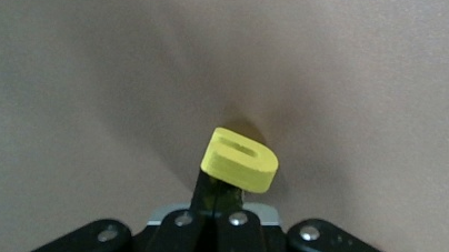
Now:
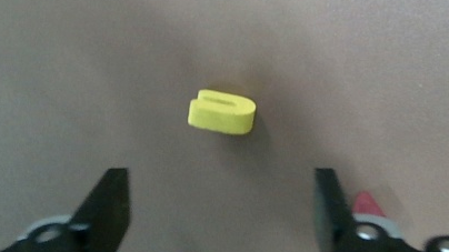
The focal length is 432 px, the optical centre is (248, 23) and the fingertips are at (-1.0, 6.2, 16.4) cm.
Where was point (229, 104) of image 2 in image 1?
[248, 153]
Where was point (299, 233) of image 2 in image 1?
out of view
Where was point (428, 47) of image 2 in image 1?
out of view
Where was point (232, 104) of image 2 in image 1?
[253, 154]
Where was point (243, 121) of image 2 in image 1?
[264, 179]
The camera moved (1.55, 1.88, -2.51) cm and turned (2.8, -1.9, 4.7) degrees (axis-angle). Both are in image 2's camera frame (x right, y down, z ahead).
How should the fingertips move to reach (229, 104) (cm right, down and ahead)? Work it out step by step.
Same point in image 1: (248, 153)
Lens distortion: small
Corrected for the turn = (248, 153) rotated by (-2.8, 1.9, -4.7) degrees = (274, 175)
Shift in y = 175 - 104 = 71 px
Pixels from centre = 175 - 23 = 152 px
Depth = (focal length * move down - pixels from centre * move ahead) / shift = (432 * 1.88 - 152 * (-2.51)) / 71 = (812.16 - (-381.52)) / 71 = 1193.68 / 71 = 16.8 cm
Right of the camera = (x - centre x) * depth / focal length = (229 - 248) * 16.8 / 432 = -0.7 cm
Down from the camera = (y - centre y) * depth / focal length = (104 - 23) * 16.8 / 432 = 3.1 cm
Offset = (right, down, depth) - fingertips = (-0.7, 3.1, 16.8) - (-1.0, 6.2, 16.4) = (0.3, -3.1, 0.4) cm
Is that point where the fingertips would close? no
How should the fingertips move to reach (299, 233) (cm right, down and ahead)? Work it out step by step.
Same point in image 1: out of view, so can't triangulate
Depth ~ 17.9 cm
Right of the camera = (x - centre x) * depth / focal length = (299 - 248) * 17.9 / 432 = 2.1 cm
Down from the camera = (y - centre y) * depth / focal length = (233 - 23) * 17.9 / 432 = 8.7 cm
Offset = (right, down, depth) - fingertips = (2.1, 8.7, 17.9) - (-1.0, 6.2, 16.4) = (3.1, 2.5, 1.5) cm
Is that point where the fingertips would close? no
